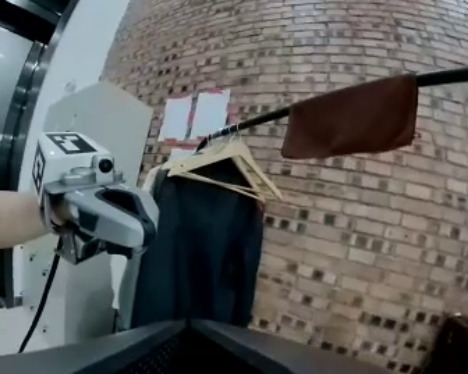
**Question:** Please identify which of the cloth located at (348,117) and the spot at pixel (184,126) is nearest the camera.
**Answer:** The cloth located at (348,117) is nearer the lens.

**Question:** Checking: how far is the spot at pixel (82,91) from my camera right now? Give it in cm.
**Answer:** That's 110 cm.

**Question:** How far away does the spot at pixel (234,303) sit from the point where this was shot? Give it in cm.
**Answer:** Close to 75 cm.

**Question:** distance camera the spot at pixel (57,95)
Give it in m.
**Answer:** I'd say 1.44 m.

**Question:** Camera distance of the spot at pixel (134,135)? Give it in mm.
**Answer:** 1274 mm or so.

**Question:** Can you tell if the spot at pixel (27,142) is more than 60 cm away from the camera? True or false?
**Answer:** True

